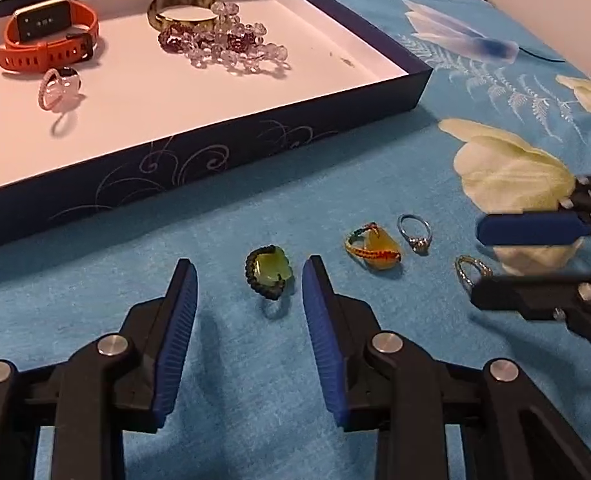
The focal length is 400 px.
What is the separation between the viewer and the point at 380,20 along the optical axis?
1.065 ft

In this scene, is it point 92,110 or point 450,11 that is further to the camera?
point 450,11

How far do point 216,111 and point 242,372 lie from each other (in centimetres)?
13.5

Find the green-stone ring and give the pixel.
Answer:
[270,269]

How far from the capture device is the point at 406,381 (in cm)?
7.3

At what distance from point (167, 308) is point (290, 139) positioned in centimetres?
11.8

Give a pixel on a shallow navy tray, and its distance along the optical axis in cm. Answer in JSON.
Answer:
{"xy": [154, 166], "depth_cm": 14.6}

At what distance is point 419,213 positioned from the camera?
193 mm

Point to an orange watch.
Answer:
[49, 37]

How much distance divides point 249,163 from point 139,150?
6.1 cm

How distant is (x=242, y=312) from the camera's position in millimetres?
143

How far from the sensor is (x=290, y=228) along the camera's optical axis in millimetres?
169

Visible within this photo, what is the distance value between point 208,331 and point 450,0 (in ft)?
1.712

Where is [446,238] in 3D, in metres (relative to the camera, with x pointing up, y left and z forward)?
(-0.001, -0.075, 0.188)

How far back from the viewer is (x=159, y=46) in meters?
0.223

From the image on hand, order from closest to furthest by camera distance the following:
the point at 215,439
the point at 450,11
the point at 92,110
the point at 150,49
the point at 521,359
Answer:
the point at 215,439 → the point at 521,359 → the point at 92,110 → the point at 150,49 → the point at 450,11

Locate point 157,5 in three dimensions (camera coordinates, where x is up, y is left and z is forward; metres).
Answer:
(0.174, 0.102, 0.248)

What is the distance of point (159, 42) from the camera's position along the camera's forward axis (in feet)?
0.723

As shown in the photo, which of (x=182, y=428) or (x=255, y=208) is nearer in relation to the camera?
(x=182, y=428)

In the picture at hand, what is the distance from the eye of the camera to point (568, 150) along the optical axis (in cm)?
27.1
